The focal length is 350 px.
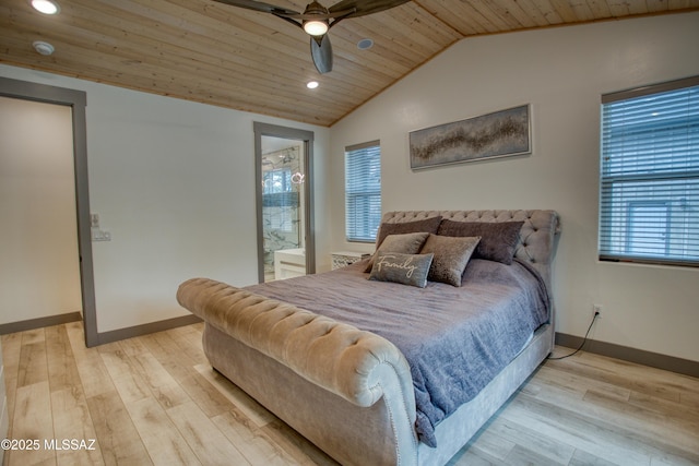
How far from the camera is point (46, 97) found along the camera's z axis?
9.92 feet

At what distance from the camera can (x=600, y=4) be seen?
102 inches

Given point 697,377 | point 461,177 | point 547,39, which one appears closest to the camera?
point 697,377

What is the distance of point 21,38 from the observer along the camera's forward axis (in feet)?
8.67

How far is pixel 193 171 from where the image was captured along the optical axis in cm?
393

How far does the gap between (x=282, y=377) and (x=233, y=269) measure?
8.69 feet

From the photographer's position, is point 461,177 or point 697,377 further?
point 461,177

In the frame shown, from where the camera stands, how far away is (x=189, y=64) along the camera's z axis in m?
3.29

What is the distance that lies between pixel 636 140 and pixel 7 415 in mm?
4681

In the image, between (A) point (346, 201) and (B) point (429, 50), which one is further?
(A) point (346, 201)

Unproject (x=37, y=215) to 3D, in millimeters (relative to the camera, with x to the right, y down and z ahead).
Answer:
(-3521, -197, 3898)

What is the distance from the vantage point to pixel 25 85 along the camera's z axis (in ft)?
9.60

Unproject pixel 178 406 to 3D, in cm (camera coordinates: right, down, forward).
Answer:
(-113, 114, 228)

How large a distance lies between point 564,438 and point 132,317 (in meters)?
3.82

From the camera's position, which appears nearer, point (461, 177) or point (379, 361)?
point (379, 361)

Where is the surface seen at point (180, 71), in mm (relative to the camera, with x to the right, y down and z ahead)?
(-1642, -1573, 3359)

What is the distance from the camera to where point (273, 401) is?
6.66ft

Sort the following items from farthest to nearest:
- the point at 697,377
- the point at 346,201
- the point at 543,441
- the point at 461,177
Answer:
the point at 346,201 > the point at 461,177 > the point at 697,377 > the point at 543,441

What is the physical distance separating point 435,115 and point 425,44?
0.73 meters

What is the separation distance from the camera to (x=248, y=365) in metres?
2.21

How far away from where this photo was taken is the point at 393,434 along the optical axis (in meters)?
1.40

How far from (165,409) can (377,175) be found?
3450 mm

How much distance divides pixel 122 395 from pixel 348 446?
1798 millimetres
